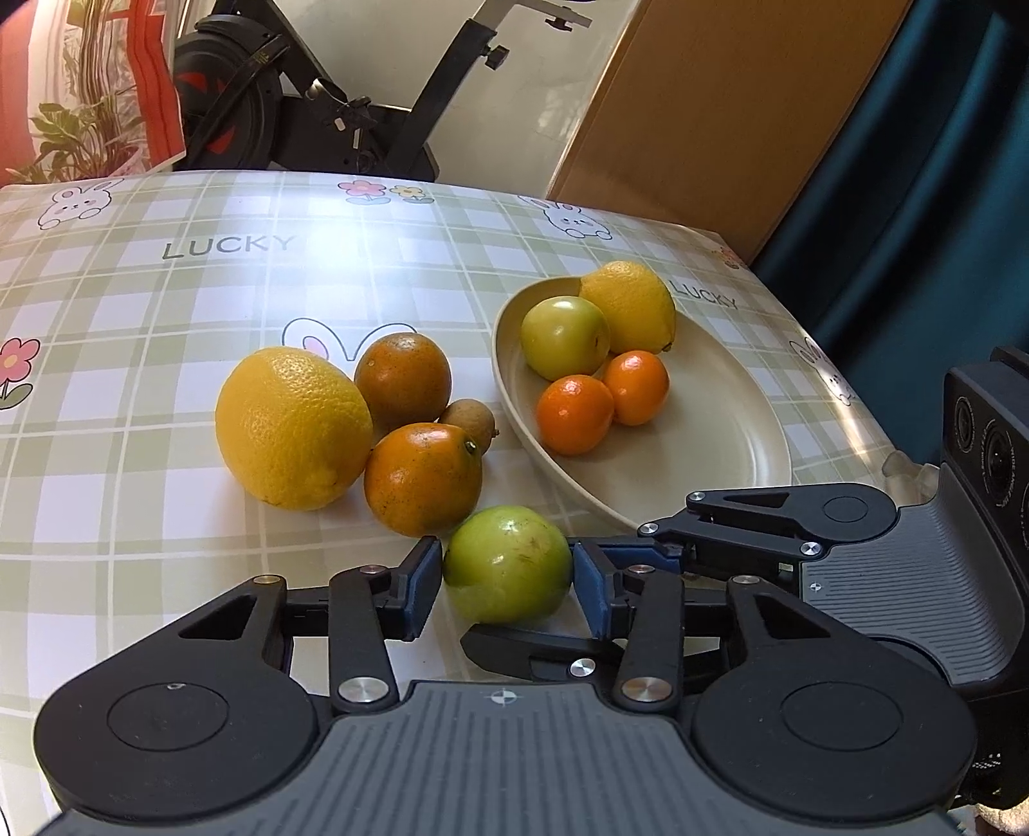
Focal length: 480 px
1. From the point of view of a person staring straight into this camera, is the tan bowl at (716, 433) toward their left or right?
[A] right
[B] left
[B] left
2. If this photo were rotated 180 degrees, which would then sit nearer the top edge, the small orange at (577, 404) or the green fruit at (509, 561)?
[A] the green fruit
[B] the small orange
[A] the green fruit
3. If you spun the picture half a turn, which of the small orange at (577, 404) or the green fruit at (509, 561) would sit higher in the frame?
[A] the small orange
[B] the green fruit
[B] the green fruit
